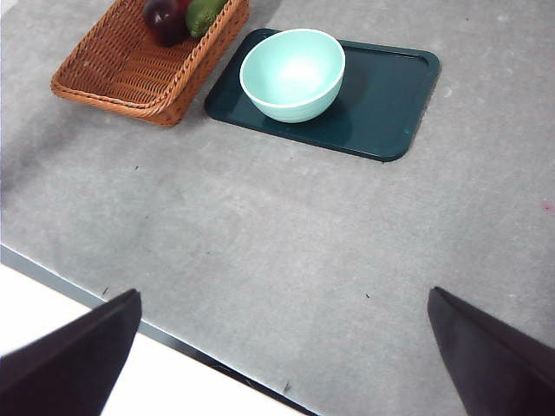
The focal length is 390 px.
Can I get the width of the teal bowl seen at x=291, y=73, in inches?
The teal bowl seen at x=291, y=73: about 5 in.

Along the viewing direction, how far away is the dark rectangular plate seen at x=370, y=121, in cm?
45 cm or so.

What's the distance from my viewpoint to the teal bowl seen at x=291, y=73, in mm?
486 mm.

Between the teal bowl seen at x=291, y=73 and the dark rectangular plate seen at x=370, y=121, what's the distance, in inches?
Best guess: 5 in.

